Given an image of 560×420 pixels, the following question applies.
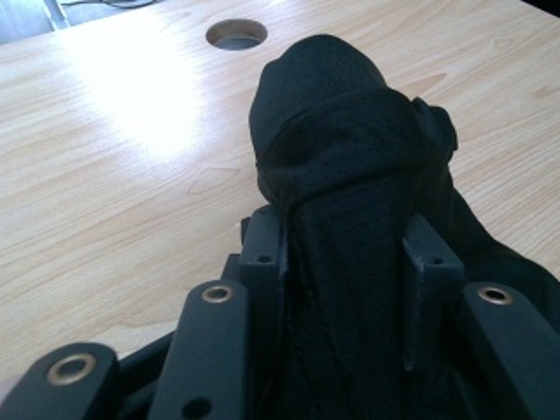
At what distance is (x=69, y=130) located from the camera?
9.60 inches

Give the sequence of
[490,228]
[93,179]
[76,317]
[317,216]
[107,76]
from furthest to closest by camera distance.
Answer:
[107,76] > [93,179] > [490,228] > [76,317] > [317,216]

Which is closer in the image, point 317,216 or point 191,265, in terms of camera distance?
point 317,216

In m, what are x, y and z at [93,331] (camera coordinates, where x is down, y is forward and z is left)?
(0.052, 0.165, 0.079)

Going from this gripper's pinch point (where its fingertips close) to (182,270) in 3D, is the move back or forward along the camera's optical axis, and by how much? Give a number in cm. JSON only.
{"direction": "forward", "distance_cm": 6.8}

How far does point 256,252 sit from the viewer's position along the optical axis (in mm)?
83

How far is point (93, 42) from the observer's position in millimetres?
306

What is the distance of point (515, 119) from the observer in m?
0.24

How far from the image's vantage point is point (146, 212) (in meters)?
0.20

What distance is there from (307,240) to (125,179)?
16.0 cm

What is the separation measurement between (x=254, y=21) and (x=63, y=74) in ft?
0.51

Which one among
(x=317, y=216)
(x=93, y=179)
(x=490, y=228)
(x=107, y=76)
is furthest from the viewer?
(x=107, y=76)

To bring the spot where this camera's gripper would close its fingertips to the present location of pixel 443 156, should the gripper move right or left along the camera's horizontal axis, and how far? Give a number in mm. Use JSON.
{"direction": "right", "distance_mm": 30}

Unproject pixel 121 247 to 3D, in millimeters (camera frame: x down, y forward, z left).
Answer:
(18, 190, 77)

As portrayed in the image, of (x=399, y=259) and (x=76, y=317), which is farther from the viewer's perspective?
(x=76, y=317)

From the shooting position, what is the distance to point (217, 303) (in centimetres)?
6.9

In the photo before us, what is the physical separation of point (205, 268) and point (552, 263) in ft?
0.55

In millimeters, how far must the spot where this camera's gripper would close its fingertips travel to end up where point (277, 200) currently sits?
22

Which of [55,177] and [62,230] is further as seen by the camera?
[55,177]

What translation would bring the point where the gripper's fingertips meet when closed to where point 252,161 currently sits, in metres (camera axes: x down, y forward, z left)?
(-0.036, 0.110, 0.031)

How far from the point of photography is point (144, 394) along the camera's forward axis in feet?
0.21

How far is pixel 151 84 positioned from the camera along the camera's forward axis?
0.27 m

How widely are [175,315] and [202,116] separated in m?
0.13

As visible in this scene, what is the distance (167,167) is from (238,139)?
46mm

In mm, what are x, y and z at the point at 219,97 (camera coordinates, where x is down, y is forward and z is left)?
(-77, 261, 41)

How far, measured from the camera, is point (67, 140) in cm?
23.8

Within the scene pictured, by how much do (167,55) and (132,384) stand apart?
0.28m
